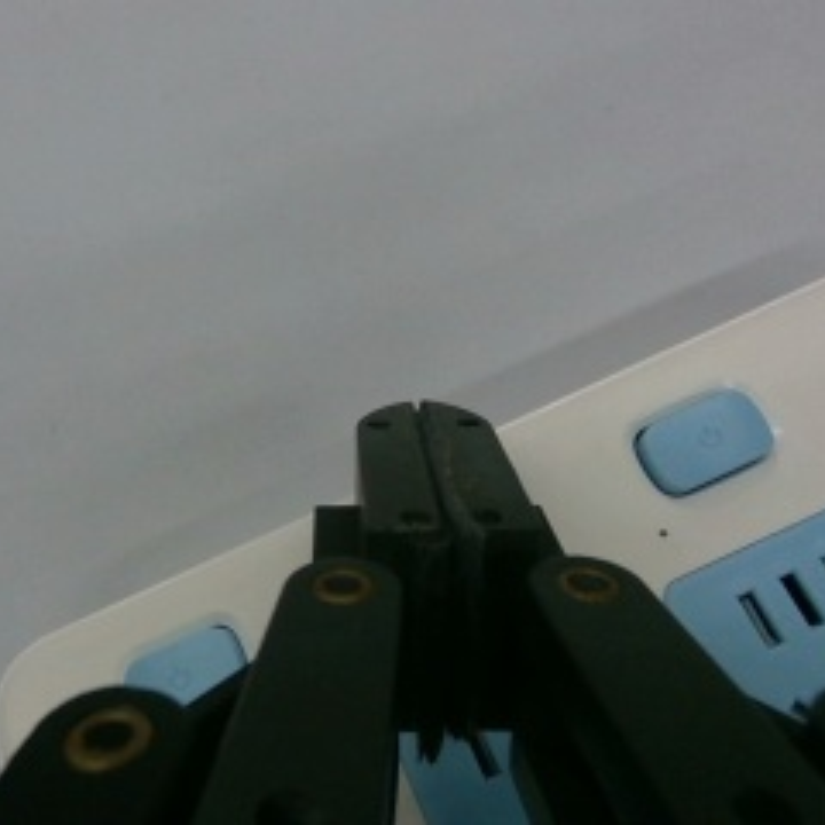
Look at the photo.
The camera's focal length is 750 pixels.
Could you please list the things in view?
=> A black gripper, a white and blue power strip, and a plain pale grey surface.
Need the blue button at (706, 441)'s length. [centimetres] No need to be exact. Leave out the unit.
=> 2
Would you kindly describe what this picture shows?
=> A closed black gripper is held over a white power strip with blue switches and blue socket panels, resting against a plain pale grey surface.
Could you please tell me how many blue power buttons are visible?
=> Two buttons
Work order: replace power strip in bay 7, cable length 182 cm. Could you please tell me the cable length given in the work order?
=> 182 cm
